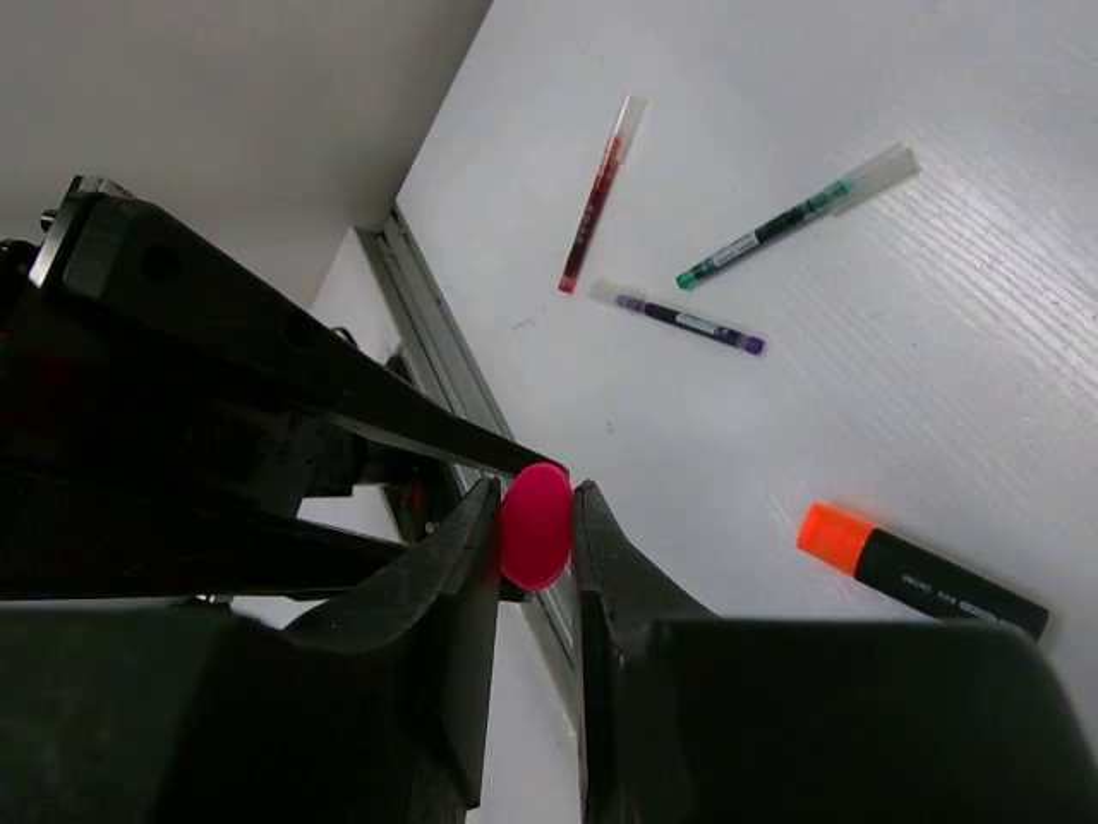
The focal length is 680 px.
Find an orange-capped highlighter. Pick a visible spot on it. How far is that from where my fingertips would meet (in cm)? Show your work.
Where the fingertips would meet: at (537, 494), depth ≈ 14.9 cm
Orange-capped highlighter: at (889, 565), depth ≈ 30.4 cm
Forward = object depth - fingertip depth = 30.4 - 14.9 = 15.5 cm
Right of the fingertips ≈ 15.4 cm
Down from the fingertips ≈ 5.3 cm
Distance = √(forward² + right² + down²) = √(15.5² + 15.4² + 5.3²) = 22.5 cm
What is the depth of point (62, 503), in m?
0.120
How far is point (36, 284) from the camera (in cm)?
12.2
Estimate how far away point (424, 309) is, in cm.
64.9
